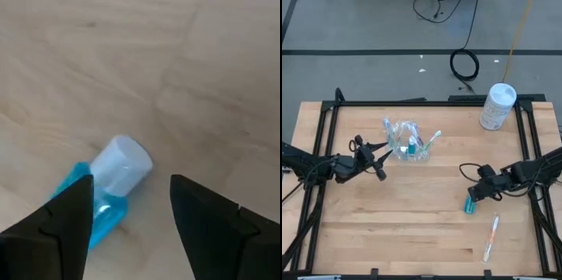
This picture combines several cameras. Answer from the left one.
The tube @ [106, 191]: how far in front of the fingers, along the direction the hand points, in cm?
0.8 cm or so.
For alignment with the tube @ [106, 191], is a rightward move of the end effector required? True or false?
false
